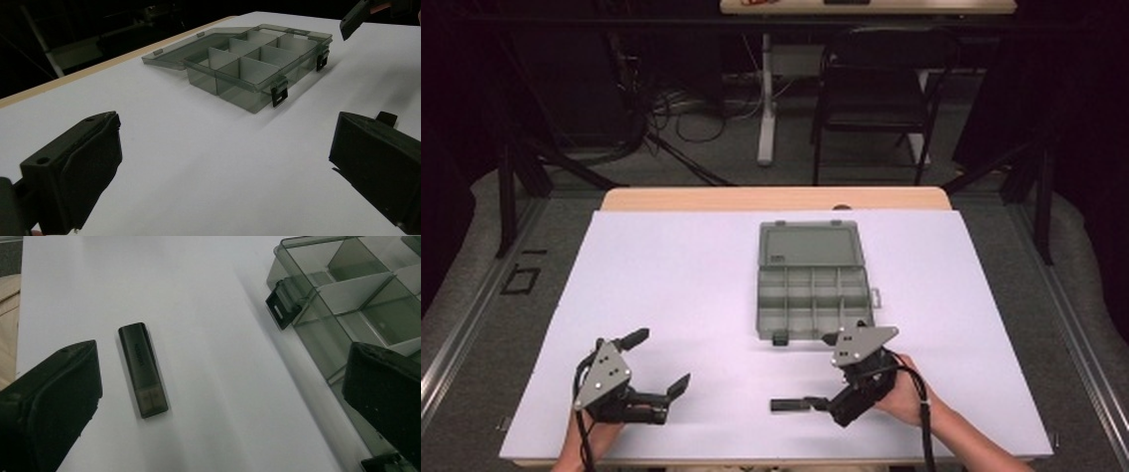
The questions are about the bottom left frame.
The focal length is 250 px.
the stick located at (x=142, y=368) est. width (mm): 17
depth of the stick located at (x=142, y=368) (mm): 153
